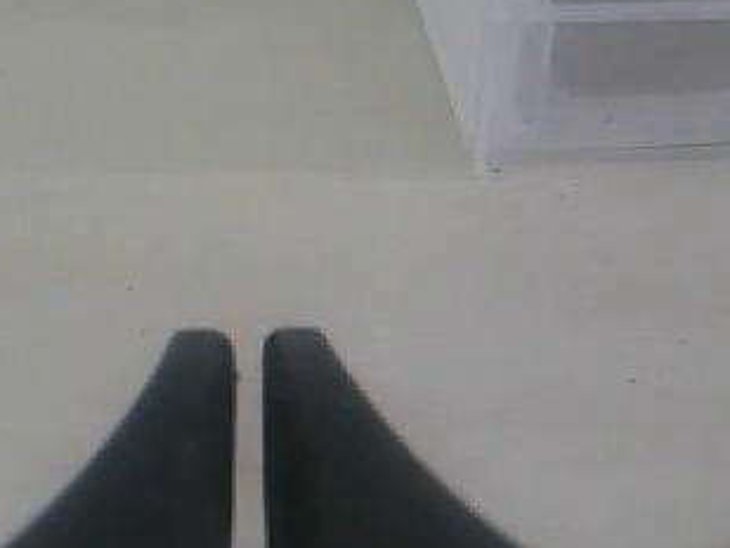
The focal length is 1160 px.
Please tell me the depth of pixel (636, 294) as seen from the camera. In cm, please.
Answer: Roughly 42.5 cm.
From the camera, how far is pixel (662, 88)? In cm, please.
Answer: 47.7 cm, roughly.
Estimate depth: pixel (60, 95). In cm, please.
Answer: Estimated at 51.8 cm.
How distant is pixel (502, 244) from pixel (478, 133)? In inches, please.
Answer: roughly 2.2 in
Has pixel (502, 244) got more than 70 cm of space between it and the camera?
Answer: Nope
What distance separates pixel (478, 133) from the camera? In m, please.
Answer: The camera is 0.474 m from pixel (478, 133).
